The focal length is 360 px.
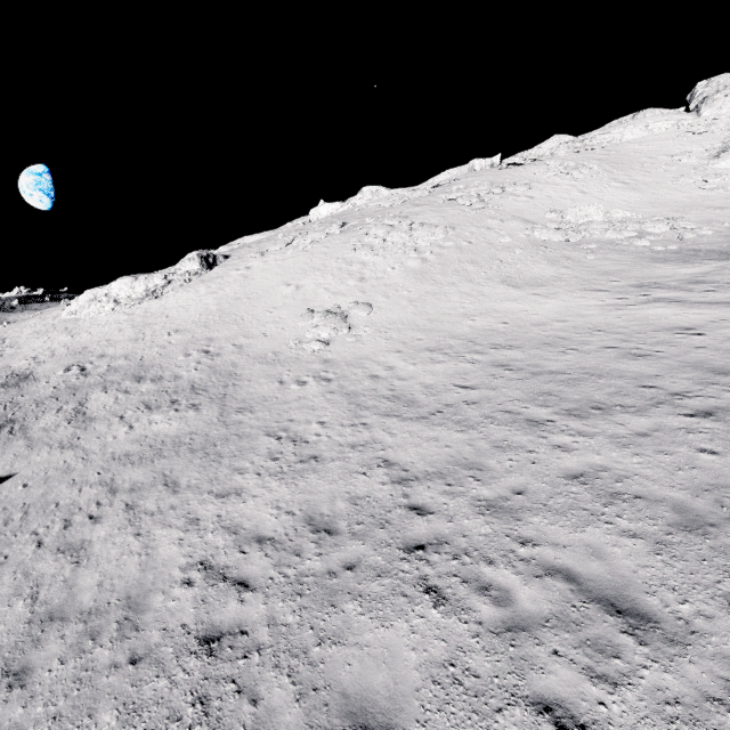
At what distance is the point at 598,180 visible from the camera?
113ft

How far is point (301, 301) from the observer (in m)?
24.4

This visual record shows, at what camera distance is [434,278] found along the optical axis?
2330 centimetres

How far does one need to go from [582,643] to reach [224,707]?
18.2 ft

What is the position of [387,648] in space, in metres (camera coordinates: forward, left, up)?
(5.95, -0.36, -4.62)

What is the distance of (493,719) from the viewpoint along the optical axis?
16.0ft

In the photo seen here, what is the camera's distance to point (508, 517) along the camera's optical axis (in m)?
7.84

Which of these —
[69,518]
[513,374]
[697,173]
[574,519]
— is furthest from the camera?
[697,173]

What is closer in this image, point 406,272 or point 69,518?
point 69,518

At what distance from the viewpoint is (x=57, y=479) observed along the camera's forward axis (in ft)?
41.0

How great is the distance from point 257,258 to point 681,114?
192 feet

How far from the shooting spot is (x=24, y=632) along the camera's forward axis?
757cm

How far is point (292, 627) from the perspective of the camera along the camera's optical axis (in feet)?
21.6

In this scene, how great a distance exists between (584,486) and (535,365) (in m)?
6.26

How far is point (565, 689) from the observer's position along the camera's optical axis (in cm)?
501

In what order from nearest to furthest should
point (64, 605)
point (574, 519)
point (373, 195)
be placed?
1. point (574, 519)
2. point (64, 605)
3. point (373, 195)

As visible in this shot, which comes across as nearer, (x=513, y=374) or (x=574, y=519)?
(x=574, y=519)

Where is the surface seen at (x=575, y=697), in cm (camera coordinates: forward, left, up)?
(491, -283, -448)

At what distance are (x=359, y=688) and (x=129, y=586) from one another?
584cm

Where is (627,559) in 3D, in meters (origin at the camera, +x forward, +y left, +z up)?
(6.47, -4.66, -3.45)

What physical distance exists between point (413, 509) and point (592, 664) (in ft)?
13.4

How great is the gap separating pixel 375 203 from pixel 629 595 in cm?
4068

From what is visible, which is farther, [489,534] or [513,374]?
[513,374]
